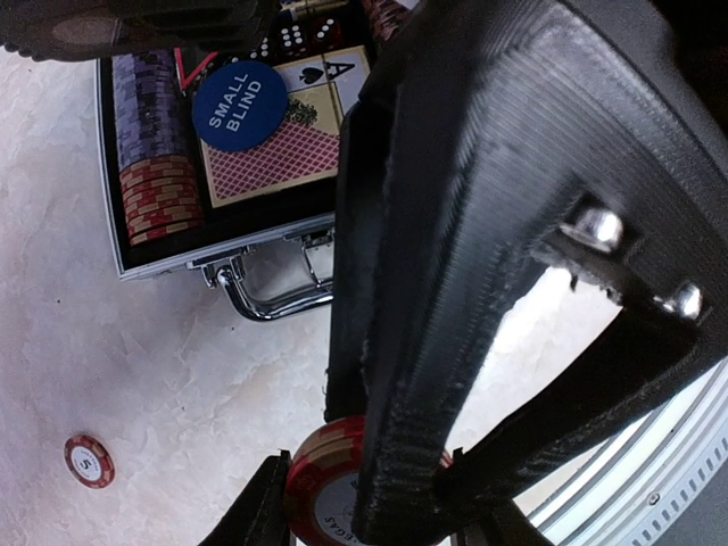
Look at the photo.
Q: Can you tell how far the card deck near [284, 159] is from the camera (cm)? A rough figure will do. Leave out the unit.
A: 18
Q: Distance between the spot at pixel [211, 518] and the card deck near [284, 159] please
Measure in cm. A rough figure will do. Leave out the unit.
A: 22
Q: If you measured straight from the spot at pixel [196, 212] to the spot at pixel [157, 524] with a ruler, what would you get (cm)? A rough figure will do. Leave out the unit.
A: 21
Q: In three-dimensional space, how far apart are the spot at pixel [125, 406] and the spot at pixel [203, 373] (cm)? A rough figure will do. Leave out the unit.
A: 6
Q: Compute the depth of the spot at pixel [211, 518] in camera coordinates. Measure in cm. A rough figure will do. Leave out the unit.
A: 21
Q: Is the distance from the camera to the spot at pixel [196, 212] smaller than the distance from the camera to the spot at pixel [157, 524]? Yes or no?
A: Yes.
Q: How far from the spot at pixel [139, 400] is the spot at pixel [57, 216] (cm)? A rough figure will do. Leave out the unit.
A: 13
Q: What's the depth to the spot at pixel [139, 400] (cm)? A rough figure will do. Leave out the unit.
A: 21
